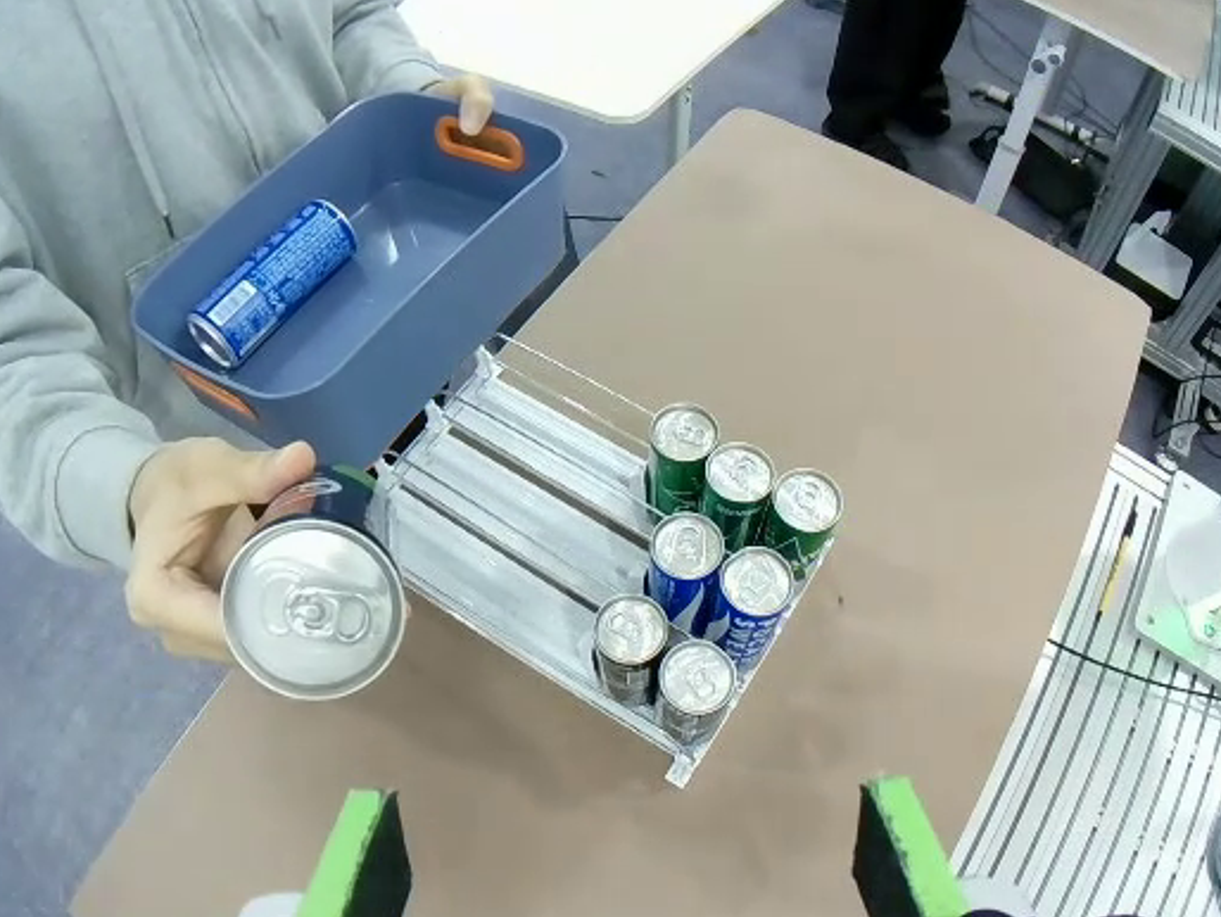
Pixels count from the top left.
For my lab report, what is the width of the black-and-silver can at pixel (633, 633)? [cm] 4.7 cm
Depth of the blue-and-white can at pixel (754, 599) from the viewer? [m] 0.573 m
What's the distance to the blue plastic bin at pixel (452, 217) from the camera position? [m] 0.633 m
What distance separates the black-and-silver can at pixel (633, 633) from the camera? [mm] 582 mm
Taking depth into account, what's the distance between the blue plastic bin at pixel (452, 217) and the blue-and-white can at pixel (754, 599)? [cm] 37.4 cm
